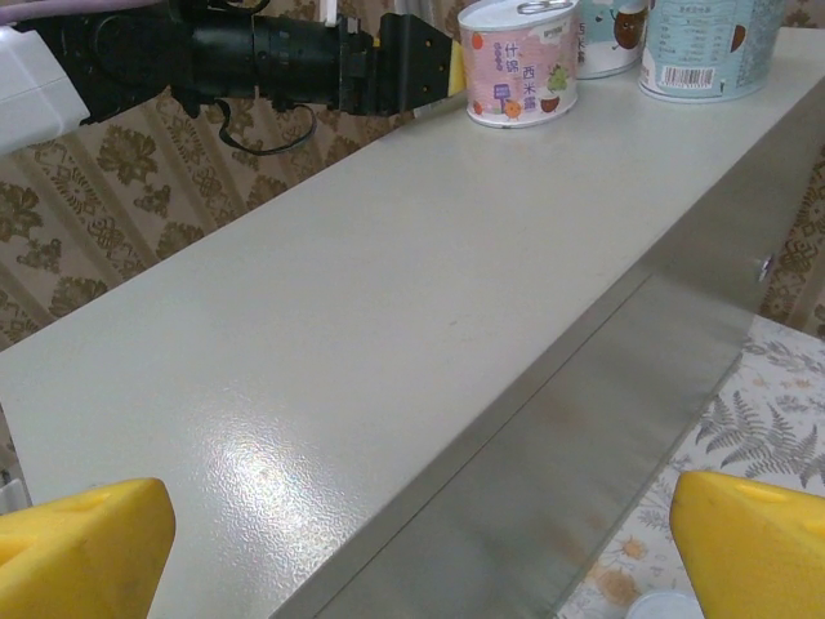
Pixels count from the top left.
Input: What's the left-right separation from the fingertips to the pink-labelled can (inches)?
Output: right 2.4
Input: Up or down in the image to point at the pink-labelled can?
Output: up
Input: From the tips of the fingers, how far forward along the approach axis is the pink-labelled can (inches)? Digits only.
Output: 10.3
